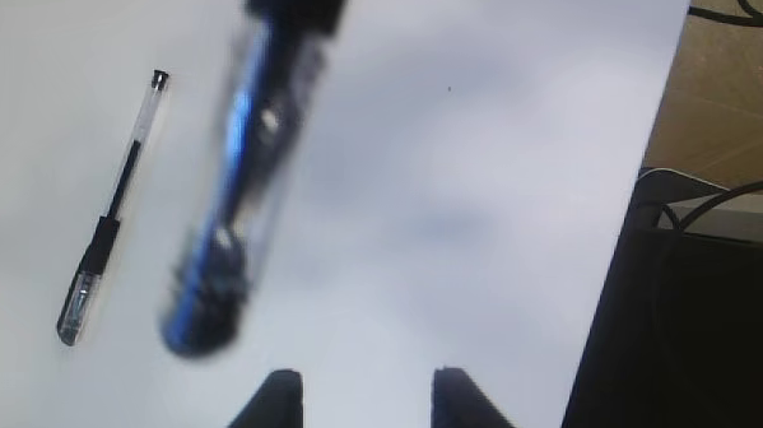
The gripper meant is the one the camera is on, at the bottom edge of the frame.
The Euclidean distance from the gripper fingertips to the pen near (96, 256) is 24.7 cm.
